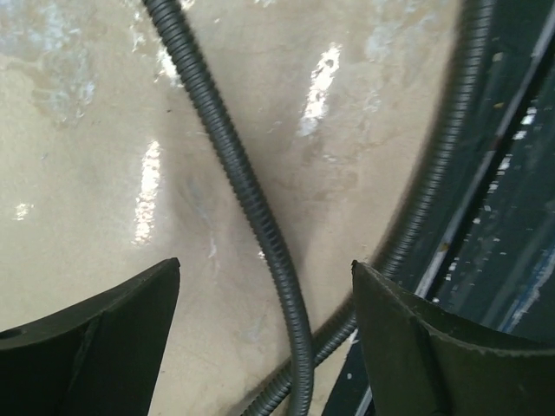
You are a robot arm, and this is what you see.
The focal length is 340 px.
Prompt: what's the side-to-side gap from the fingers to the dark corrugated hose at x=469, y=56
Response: 0.100 metres right or so.

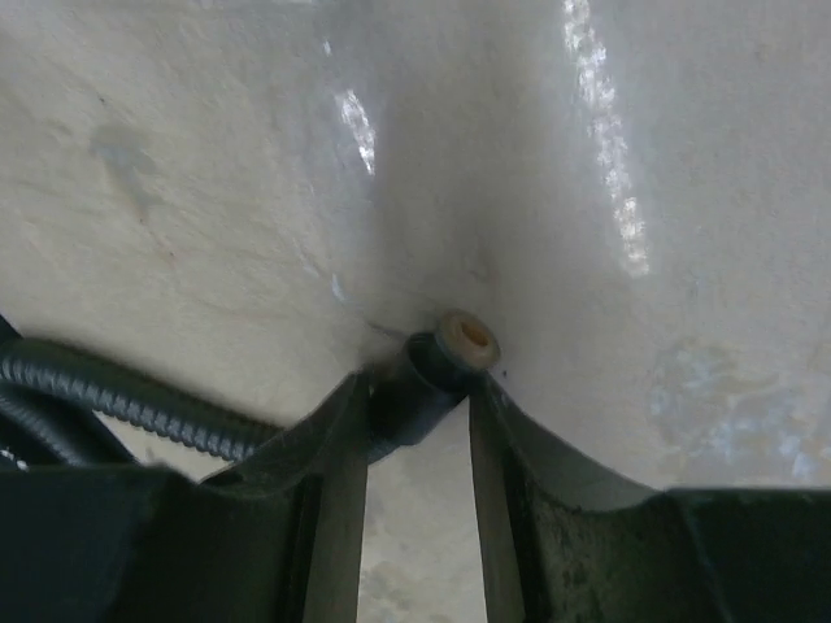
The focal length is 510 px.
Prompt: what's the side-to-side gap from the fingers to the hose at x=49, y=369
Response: 0.115 metres left or so.

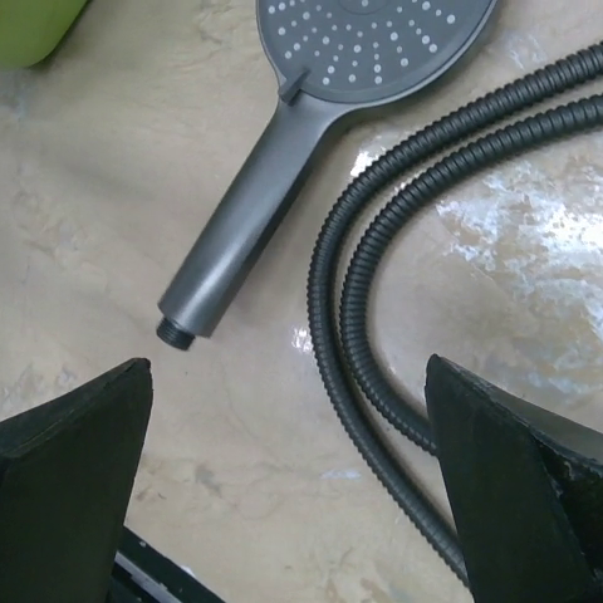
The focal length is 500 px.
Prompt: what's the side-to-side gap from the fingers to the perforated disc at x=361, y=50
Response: 0.033 metres right or so.

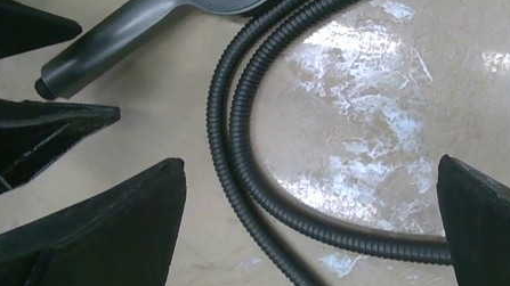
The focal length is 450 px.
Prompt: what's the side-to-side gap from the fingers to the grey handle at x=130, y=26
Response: 0.133 metres left or so.

